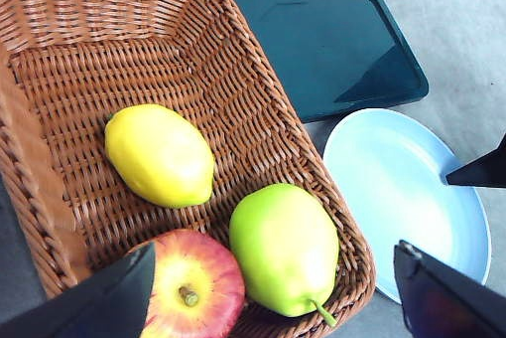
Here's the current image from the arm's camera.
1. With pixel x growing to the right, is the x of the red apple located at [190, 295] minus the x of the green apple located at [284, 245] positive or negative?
negative
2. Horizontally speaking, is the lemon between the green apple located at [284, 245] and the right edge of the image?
no
